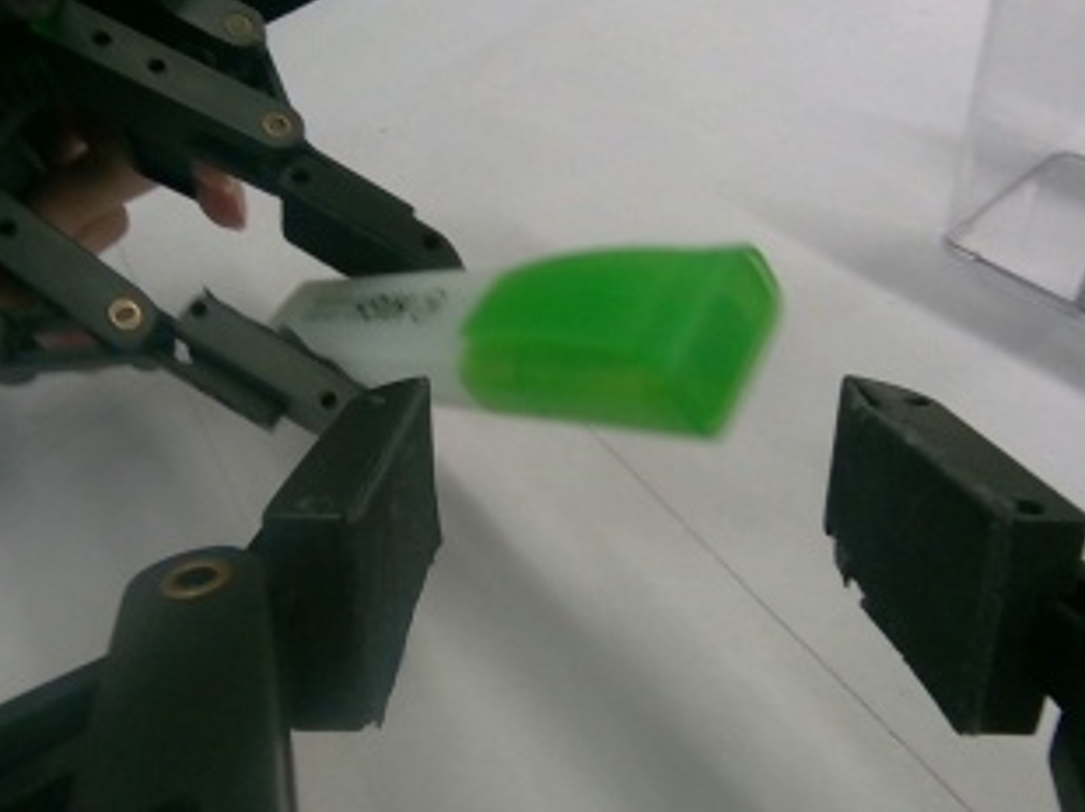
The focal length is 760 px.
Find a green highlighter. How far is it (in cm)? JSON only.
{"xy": [607, 334], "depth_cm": 10.1}
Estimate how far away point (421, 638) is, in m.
0.18
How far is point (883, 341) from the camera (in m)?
0.21
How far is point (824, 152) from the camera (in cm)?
26.3
